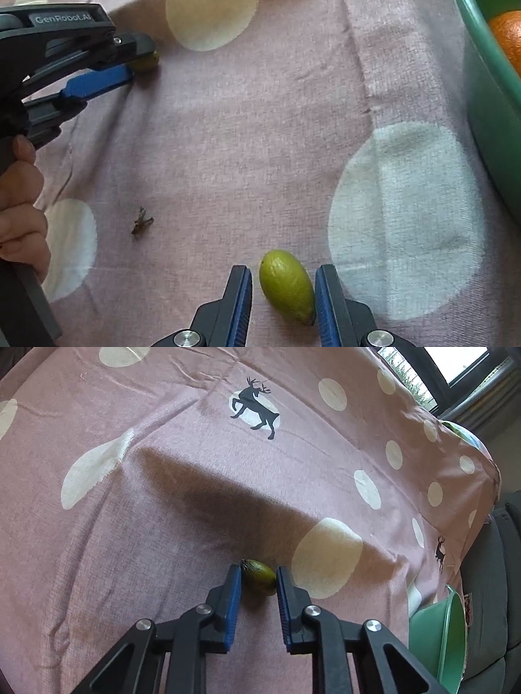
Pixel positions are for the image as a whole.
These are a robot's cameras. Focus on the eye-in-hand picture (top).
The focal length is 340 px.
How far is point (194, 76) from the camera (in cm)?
19.5
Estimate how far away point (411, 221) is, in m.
0.108
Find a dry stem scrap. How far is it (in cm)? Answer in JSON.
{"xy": [141, 221], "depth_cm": 16.8}
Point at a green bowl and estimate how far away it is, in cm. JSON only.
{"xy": [508, 76], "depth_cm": 6.6}
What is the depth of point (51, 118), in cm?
16.8
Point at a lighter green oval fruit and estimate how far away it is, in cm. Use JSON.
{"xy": [287, 293], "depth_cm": 11.2}
